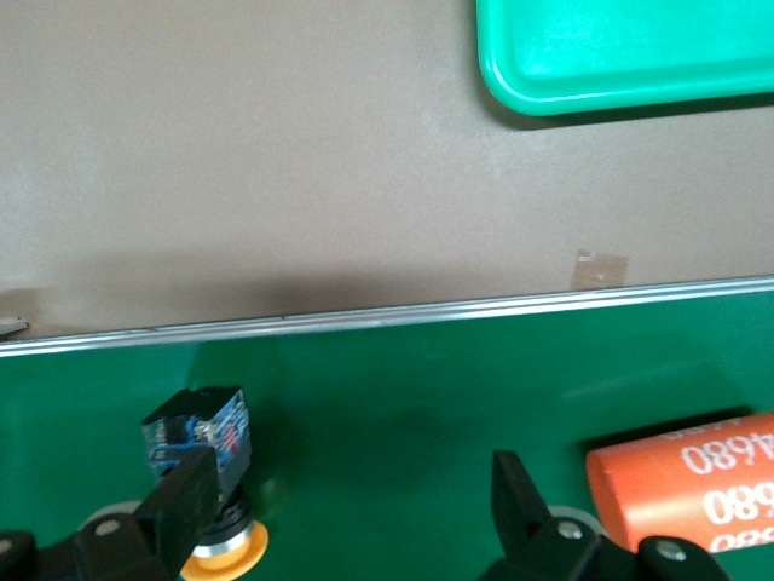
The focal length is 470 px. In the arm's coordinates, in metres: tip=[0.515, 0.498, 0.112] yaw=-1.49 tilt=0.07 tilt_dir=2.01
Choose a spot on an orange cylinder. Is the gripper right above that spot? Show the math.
Orange cylinder: pixel (697, 484)
Going straight down, the gripper lands at: (372, 409)
Offset right in the image: about 0.129 m
Offset up in the image: about -0.018 m
Image right, in the arm's axes = (cos(yaw), sin(yaw)) = (cos(-1.49), sin(-1.49)) = (0.081, -0.997)
Image up, in the arm's axes = (-sin(yaw), cos(yaw)) = (0.997, 0.081)
Move = offset right * image right + offset up * image up = 0.129 * (0.081, -0.997) + (-0.018) * (0.997, 0.081) = (-0.007, -0.130) m
Goal = tip + move = (0.515, 0.498) + (-0.007, -0.130) = (0.508, 0.368) m
Distance to move = sqrt((-0.007)^2 + (-0.130)^2) = 0.130 m
Lined up (within 0.02 m)? 0.130 >= 0.02, so no
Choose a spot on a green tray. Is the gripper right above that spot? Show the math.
Green tray: pixel (554, 57)
Going straight down, the gripper lands at: (372, 409)
Offset right in the image: about 0.093 m
Offset up in the image: about 0.169 m
Image right, in the arm's axes = (cos(yaw), sin(yaw)) = (cos(-1.49), sin(-1.49)) = (0.081, -0.997)
Image up, in the arm's axes = (-sin(yaw), cos(yaw)) = (0.997, 0.081)
Move = offset right * image right + offset up * image up = 0.093 * (0.081, -0.997) + 0.169 * (0.997, 0.081) = (0.176, -0.079) m
Goal = tip + move = (0.515, 0.498) + (0.176, -0.079) = (0.691, 0.419) m
Distance to move = sqrt(0.176^2 + (-0.079)^2) = 0.193 m
Lined up (within 0.02 m)? 0.193 >= 0.02, so no
